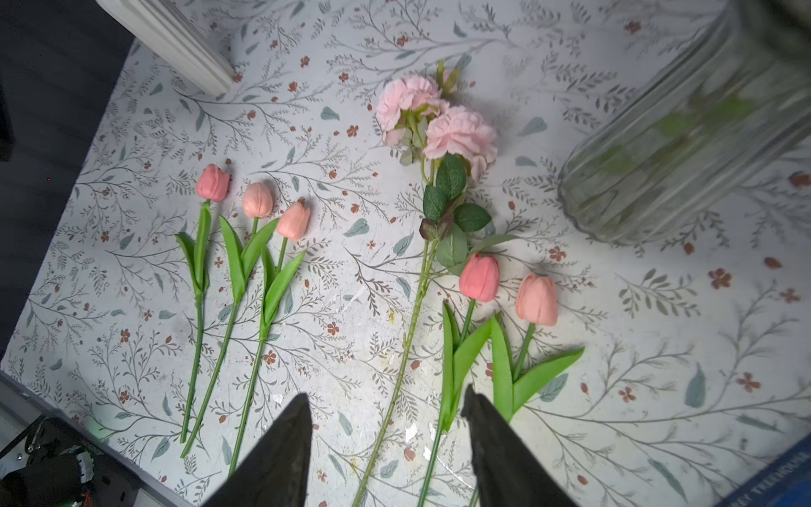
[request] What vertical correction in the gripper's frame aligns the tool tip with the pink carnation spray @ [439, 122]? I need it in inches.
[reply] For the arm to point straight at the pink carnation spray @ [439, 122], its up/down shift in the gripper frame is 2.6 in up.
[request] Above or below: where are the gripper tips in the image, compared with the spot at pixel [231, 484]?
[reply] In the image, the gripper tips are above the spot at pixel [231, 484].
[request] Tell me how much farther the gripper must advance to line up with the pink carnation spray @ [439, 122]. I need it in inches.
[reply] 9.7 in.
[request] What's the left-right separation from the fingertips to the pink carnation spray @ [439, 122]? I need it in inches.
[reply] 1.7 in right to line up with the pink carnation spray @ [439, 122].
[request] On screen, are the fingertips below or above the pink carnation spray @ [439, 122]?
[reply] The fingertips appear below the pink carnation spray @ [439, 122] in the photo.
